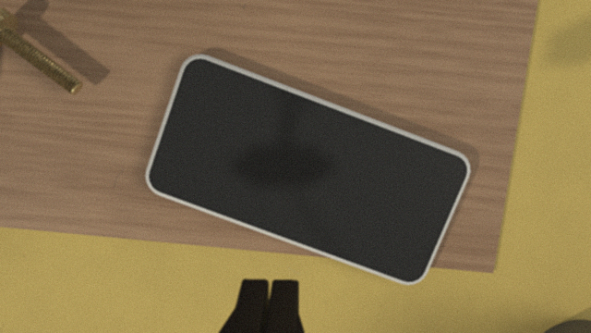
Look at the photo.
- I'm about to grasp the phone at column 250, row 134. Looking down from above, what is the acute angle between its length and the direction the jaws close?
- 20 deg.
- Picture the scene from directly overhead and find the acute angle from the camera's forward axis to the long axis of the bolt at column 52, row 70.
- 51 deg.
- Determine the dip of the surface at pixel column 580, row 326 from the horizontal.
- 81 deg.
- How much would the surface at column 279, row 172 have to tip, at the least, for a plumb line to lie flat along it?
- 90 deg.
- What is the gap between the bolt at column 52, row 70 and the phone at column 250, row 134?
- 4.1 cm.
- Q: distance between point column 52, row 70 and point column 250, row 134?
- 9.6 cm.
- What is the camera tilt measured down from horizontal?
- 81 deg.
